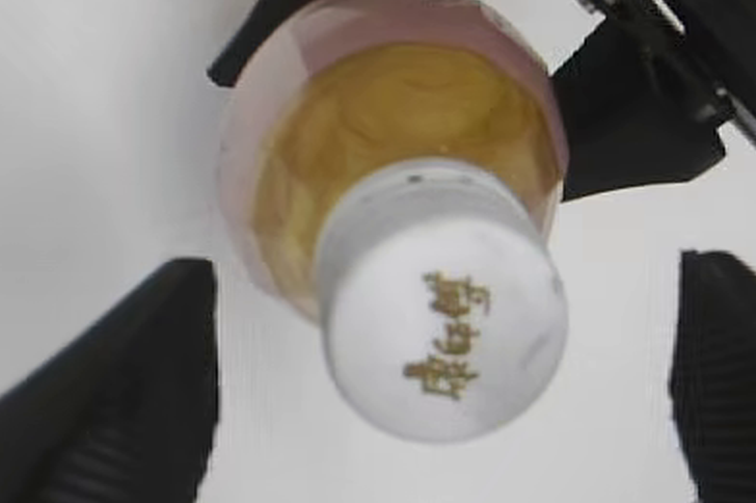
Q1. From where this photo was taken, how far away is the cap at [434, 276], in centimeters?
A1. Depth: 11.5 cm.

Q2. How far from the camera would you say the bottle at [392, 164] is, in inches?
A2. It's about 5.4 in away.

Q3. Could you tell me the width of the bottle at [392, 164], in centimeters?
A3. Approximately 5.8 cm.

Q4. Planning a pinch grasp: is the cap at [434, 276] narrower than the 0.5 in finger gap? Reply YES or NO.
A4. NO

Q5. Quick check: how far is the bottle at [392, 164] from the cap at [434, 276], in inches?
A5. They're about 1.0 in apart.

